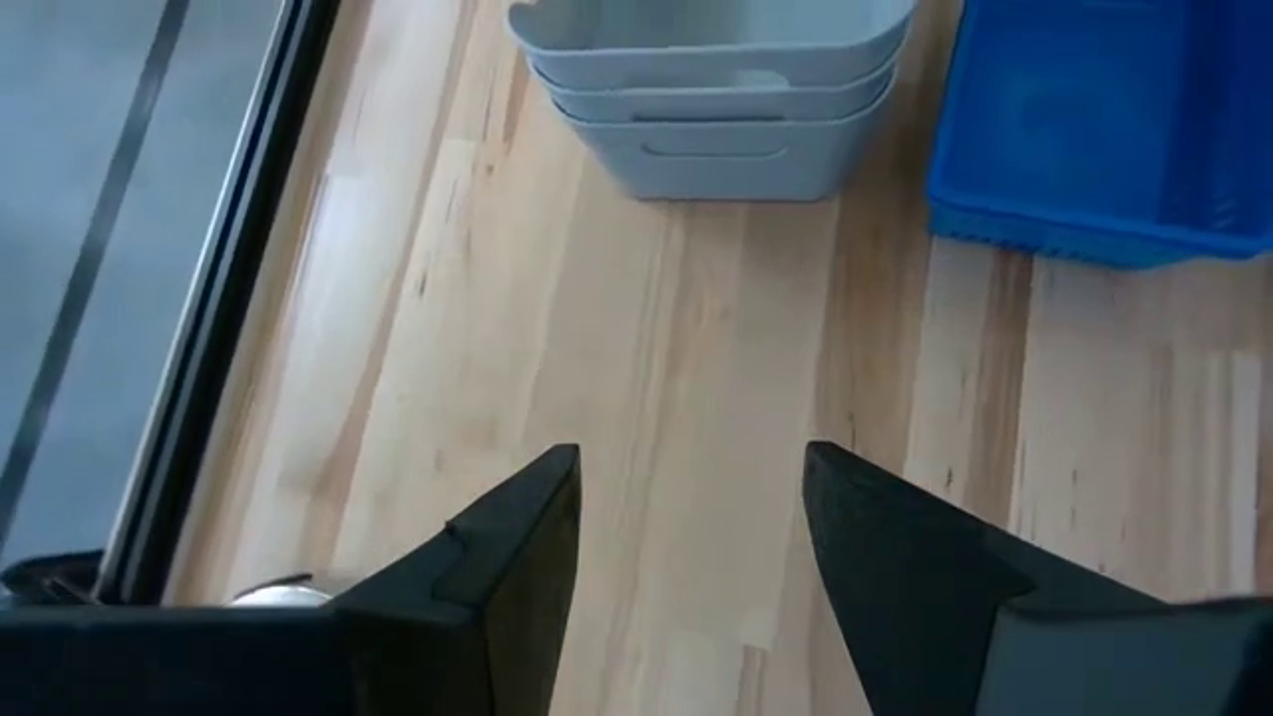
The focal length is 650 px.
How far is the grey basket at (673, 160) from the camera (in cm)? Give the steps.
True size ≈ 11.4 cm
Edge pixels: (602, 164), (868, 138)
Size in the image = √((868 - 602)² + (164 - 138)²) = 267 px
Depth = focal length × true size / size in the image = 650 × 11.4 / 267 = 27.8 cm
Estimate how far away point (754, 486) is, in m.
0.293
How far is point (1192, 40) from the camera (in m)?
0.286
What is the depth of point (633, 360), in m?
0.316
